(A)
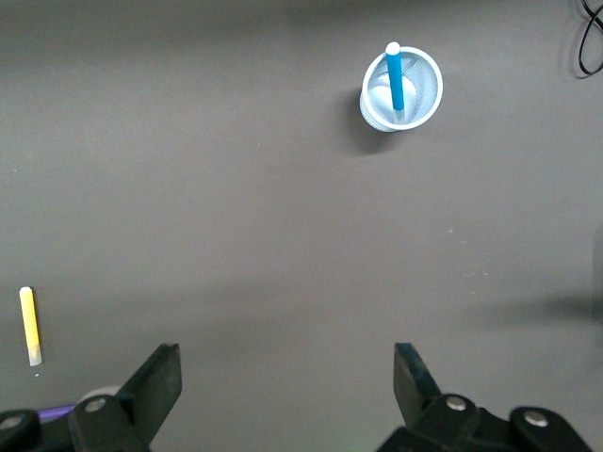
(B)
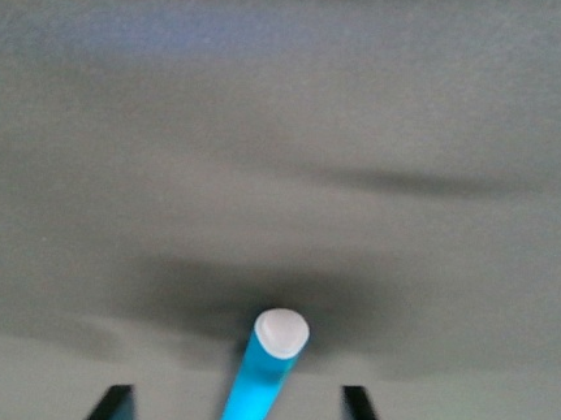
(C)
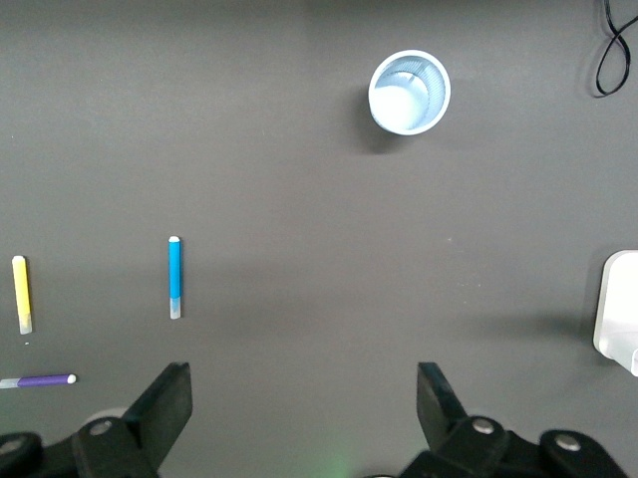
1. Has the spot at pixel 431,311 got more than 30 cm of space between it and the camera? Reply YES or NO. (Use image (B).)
NO
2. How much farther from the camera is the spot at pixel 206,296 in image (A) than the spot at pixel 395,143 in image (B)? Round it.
47 cm
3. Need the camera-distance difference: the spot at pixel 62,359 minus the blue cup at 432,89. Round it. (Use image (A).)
17 cm
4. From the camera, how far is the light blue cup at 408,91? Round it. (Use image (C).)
51 cm
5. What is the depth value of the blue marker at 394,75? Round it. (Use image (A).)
42 cm
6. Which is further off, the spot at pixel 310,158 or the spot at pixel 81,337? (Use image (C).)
The spot at pixel 81,337
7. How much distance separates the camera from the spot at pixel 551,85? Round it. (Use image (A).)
50 cm
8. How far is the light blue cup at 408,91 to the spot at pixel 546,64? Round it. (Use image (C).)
18 cm
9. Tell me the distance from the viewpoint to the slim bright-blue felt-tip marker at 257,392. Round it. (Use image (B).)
15 cm
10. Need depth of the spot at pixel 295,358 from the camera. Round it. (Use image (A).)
58 cm
